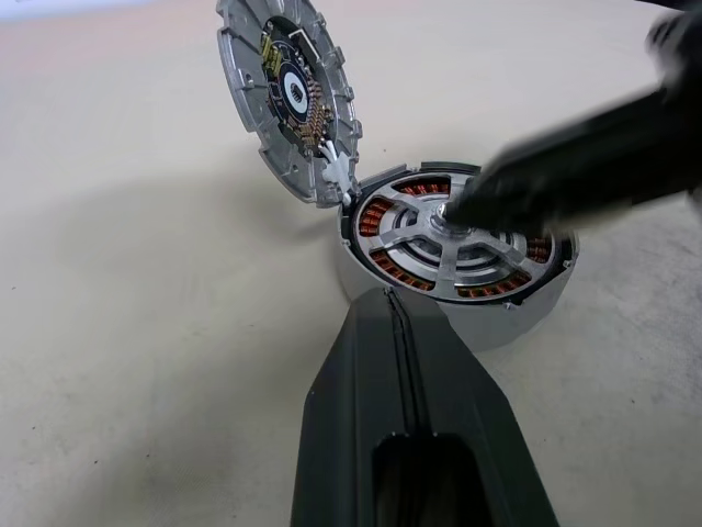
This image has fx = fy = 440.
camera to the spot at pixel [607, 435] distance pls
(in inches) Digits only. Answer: 5.2
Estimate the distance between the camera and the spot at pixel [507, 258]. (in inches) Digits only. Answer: 6.1
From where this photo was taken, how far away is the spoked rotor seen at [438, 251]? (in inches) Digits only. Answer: 6.4
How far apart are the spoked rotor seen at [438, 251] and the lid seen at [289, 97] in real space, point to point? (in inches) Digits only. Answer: 3.1
